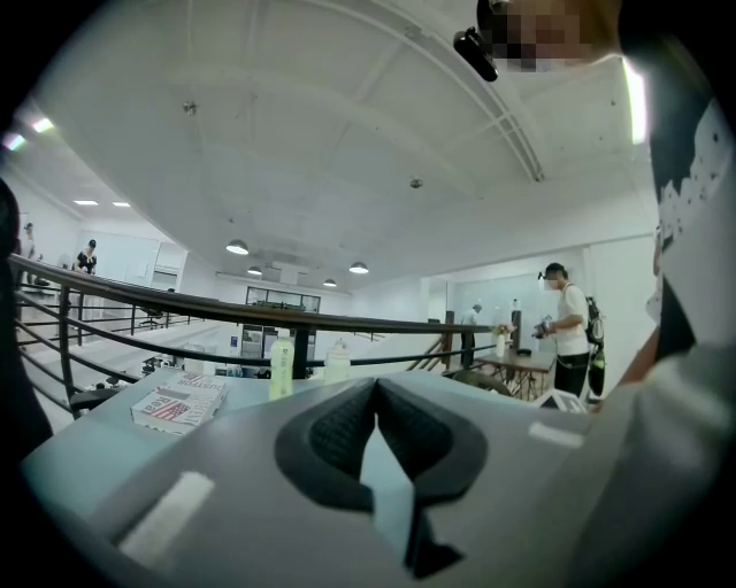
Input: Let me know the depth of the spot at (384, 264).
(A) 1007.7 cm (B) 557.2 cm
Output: B
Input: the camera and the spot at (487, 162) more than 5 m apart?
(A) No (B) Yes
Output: A
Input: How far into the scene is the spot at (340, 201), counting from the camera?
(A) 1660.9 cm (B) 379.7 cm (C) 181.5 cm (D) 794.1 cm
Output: B
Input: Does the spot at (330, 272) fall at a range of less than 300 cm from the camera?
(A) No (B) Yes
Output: A
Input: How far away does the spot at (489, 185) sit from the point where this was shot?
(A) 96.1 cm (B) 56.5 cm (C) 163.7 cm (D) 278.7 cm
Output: D
